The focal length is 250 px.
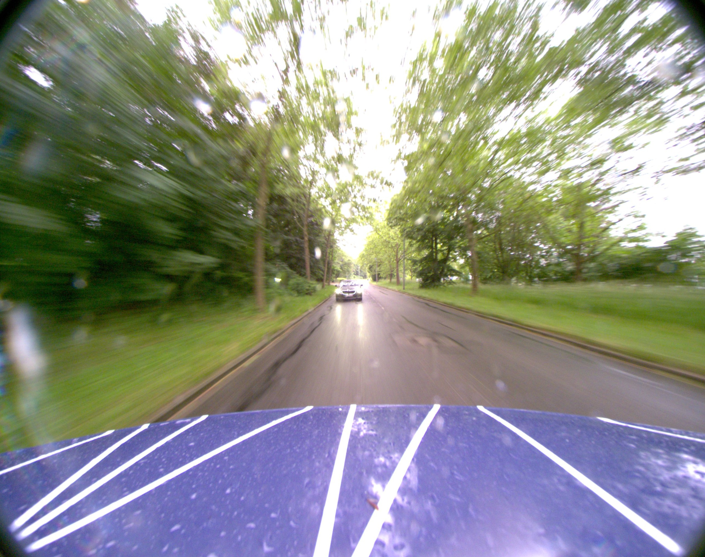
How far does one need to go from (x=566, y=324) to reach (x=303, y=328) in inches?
322

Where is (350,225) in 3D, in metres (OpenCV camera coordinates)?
(-0.42, -6.45, 28.43)

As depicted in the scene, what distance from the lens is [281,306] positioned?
1296 cm

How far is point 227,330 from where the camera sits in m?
7.50

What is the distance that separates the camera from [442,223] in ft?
90.1

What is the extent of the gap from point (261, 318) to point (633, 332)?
11.0m

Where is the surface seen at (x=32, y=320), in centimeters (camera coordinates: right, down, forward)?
(-645, 78, 496)

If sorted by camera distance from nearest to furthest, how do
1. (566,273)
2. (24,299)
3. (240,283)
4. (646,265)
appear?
(24,299) < (240,283) < (646,265) < (566,273)

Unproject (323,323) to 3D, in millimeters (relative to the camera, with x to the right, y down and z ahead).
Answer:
(-1158, 1601, 9319)

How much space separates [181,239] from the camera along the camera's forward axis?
757 cm

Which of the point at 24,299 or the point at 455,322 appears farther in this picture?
the point at 455,322

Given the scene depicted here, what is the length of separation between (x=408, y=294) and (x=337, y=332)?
16087 mm

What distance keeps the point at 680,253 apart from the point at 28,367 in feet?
108

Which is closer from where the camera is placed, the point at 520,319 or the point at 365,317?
the point at 520,319

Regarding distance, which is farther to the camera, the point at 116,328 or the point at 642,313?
the point at 642,313

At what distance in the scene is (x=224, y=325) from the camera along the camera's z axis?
7944 millimetres

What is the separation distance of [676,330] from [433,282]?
21292mm

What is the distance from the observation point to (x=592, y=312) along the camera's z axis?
28.3ft

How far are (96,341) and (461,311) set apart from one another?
490 inches

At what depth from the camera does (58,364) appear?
4189 mm

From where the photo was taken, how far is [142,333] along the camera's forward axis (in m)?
6.18

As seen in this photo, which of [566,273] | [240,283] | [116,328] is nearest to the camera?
[116,328]

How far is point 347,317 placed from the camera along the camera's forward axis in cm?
1063
